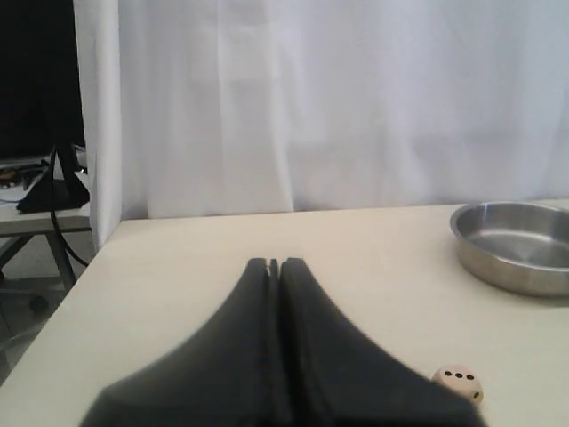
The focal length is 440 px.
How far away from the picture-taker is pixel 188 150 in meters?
0.68

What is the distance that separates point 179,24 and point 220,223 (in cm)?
29.8

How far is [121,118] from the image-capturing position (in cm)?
66.9

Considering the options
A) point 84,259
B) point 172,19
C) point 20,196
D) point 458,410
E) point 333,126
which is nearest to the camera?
point 458,410

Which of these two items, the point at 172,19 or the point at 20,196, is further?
the point at 20,196

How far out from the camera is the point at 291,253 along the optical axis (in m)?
0.59

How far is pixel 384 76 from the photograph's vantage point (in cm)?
64.1

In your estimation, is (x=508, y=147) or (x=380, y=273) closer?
(x=380, y=273)

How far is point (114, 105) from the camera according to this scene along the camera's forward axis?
2.079ft

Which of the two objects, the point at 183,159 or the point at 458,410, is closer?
the point at 458,410

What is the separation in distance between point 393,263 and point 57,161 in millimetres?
803

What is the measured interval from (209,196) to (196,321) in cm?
27.8

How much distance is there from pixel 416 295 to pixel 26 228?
26.95 inches

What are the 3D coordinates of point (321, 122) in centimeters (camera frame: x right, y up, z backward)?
(5.9, 10.9, -66.6)

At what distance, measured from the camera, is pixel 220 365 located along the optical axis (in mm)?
65

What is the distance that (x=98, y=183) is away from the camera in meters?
0.67

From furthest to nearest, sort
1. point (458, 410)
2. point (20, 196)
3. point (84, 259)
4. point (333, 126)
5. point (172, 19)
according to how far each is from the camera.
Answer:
point (20, 196)
point (84, 259)
point (333, 126)
point (172, 19)
point (458, 410)

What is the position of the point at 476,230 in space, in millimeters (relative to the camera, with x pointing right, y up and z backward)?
(262, -50, -596)

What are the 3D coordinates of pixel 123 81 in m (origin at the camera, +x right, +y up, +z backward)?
(-0.235, 0.165, -0.648)

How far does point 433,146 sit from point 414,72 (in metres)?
0.12

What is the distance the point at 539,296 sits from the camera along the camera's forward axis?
473 millimetres

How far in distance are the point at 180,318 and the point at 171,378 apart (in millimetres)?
441

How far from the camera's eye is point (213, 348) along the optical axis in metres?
0.07
